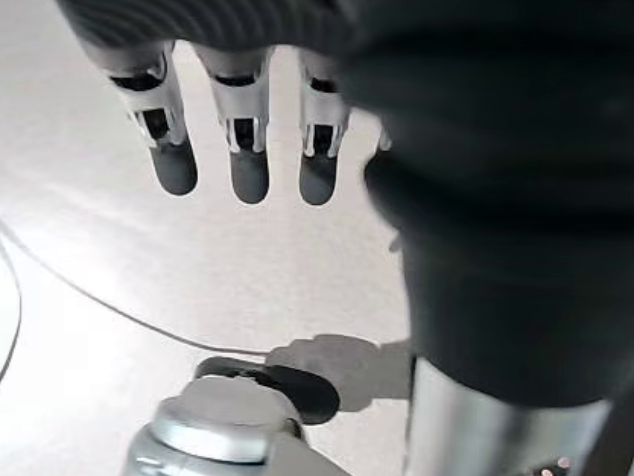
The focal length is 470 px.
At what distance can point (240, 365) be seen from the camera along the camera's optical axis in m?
0.619

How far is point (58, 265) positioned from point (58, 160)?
0.455ft

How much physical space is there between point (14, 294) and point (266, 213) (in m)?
0.350

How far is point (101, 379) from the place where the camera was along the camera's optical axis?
575 mm

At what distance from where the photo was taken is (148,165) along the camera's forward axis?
2.127 ft

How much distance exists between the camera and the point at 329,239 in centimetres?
68.1

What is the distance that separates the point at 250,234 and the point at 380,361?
25.8cm

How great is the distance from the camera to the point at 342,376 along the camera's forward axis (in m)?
0.642

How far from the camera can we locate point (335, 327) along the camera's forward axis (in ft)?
2.151

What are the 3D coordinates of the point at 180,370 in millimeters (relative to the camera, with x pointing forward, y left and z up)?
(600, 186, -178)

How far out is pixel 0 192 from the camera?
60.0 centimetres

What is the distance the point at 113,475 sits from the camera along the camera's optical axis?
1.817ft

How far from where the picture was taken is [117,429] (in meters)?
0.565

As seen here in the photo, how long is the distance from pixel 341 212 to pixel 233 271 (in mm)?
177

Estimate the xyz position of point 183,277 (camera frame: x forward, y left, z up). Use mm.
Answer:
(629, 185, -53)

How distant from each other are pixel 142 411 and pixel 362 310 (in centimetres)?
33.5

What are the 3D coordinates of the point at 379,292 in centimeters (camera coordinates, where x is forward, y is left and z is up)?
(67.5, -8.8, -7.9)

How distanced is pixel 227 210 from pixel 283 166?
4.02 inches
